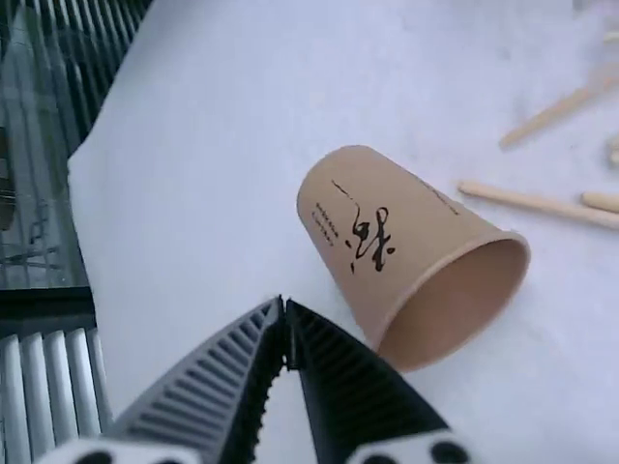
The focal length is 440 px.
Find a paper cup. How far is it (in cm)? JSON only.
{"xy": [424, 271], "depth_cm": 13.0}
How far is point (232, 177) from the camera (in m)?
0.339
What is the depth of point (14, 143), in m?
0.605
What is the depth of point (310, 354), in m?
0.109
